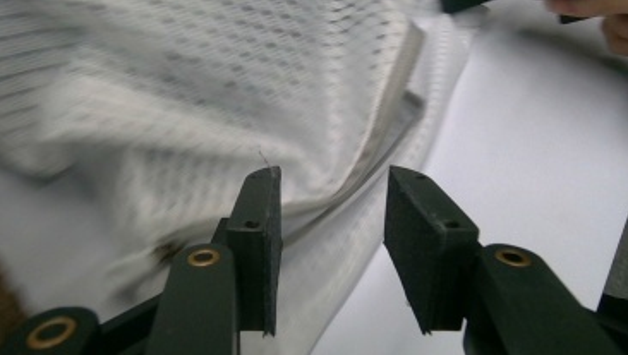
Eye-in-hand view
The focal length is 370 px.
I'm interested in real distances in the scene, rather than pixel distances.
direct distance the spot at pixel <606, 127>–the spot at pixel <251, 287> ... 23.4 cm
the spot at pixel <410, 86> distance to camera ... 21.3 cm
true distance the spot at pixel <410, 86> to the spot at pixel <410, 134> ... 3.6 cm
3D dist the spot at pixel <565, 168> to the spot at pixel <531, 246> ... 5.4 cm
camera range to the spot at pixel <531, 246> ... 17.2 cm
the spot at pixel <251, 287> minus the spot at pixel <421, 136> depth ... -11.9 cm
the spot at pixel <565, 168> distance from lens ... 19.8 cm
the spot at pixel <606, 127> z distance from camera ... 21.8 cm
